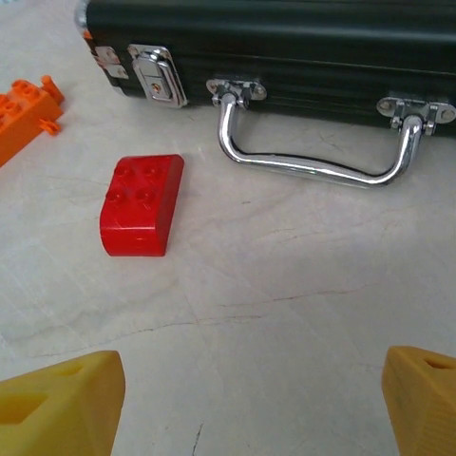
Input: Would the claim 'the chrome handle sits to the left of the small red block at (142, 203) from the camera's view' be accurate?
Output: No
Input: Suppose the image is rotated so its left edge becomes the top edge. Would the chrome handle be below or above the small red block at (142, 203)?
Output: Below
